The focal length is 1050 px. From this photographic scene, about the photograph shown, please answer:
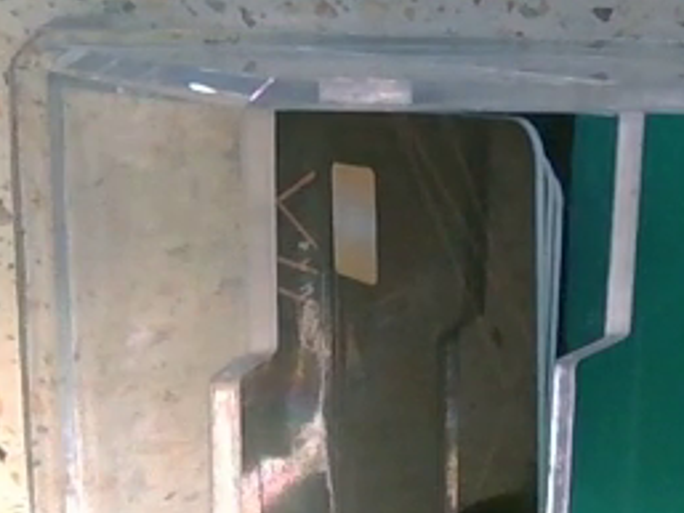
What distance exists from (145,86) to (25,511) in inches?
2.18

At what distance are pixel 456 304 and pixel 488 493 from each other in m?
0.015

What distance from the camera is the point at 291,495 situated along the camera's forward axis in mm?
96

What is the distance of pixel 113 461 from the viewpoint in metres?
0.139

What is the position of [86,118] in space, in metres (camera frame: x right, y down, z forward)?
(-0.030, -0.017, 0.128)

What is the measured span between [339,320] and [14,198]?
0.054m

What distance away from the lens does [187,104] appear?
131 mm

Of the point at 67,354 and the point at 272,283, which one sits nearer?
the point at 272,283

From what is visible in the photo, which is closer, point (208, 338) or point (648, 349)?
point (648, 349)

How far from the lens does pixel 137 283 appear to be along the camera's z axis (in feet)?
0.440

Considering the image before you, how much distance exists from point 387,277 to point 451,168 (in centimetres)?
1.1

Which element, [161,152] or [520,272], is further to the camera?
[161,152]

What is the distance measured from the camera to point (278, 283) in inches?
3.81

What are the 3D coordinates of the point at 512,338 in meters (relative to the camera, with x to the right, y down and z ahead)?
(0.013, 0.006, 0.079)

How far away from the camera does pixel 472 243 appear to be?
0.082m

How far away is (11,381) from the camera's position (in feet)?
0.435

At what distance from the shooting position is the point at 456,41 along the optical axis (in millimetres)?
138

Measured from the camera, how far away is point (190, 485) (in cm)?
14.3

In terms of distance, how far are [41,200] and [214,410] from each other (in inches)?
1.38

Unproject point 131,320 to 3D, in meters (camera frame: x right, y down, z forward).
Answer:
(-0.026, 0.008, 0.135)
